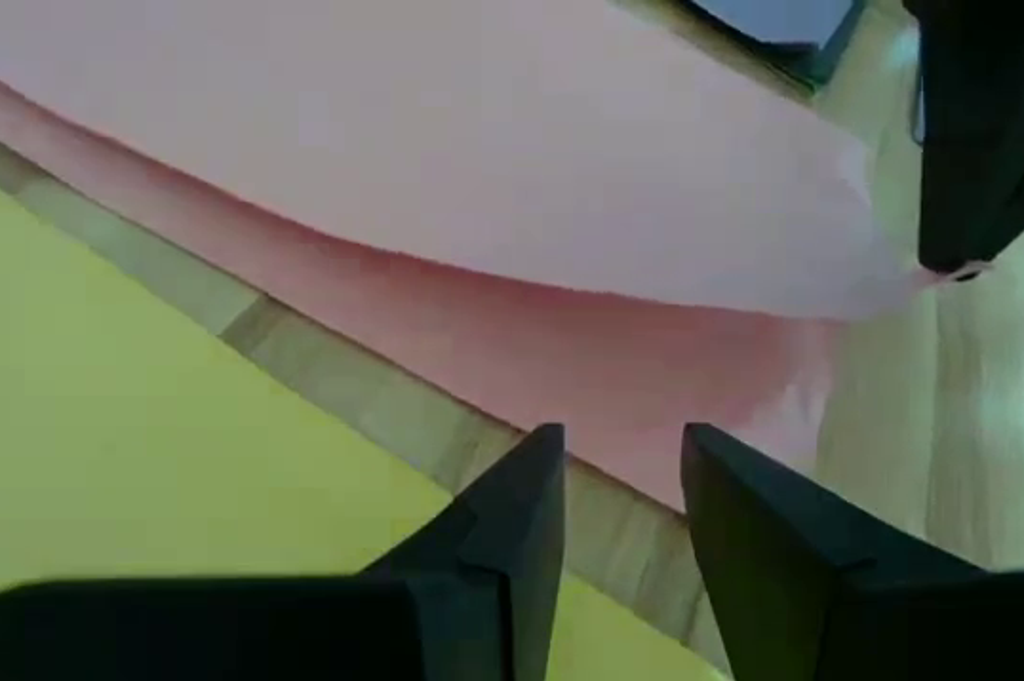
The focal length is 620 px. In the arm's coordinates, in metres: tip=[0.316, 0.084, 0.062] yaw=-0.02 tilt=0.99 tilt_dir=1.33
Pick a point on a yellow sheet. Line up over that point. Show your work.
Yellow sheet: pixel (157, 465)
Going straight down, the gripper lands at: (539, 559)
Gap right in the picture ~ -0.093 m
Gap up in the picture ~ 0.013 m
Picture right, in the arm's axes = (cos(yaw), sin(yaw)) = (cos(-0.02), sin(-0.02)) = (1.000, -0.020)
Picture up, in the arm's axes = (-sin(yaw), cos(yaw)) = (0.020, 1.000)
Move = gap right * picture right + gap up * picture up = -0.093 * (1.000, -0.020) + 0.013 * (0.020, 1.000) = (-0.093, 0.015) m
Target = tip + move = (0.316, 0.084) + (-0.093, 0.015) = (0.223, 0.099) m
Length of the move = sqrt((-0.093)**2 + 0.015**2) = 0.094 m
Lined up already (within 0.02 m)? 0.094 >= 0.02, so no
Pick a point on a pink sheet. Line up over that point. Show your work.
Pink sheet: pixel (511, 139)
Going straight down, the gripper lands at: (539, 559)
Gap right in the picture ~ -0.019 m
Gap up in the picture ~ 0.158 m
Picture right, in the arm's axes = (cos(yaw), sin(yaw)) = (cos(-0.02), sin(-0.02)) = (1.000, -0.020)
Picture up, in the arm's axes = (-sin(yaw), cos(yaw)) = (0.020, 1.000)
Move = gap right * picture right + gap up * picture up = -0.019 * (1.000, -0.020) + 0.158 * (0.020, 1.000) = (-0.016, 0.158) m
Target = tip + move = (0.316, 0.084) + (-0.016, 0.158) = (0.300, 0.242) m
Length of the move = sqrt((-0.016)**2 + 0.158**2) = 0.159 m
Lined up already (within 0.02 m)? 0.159 >= 0.02, so no
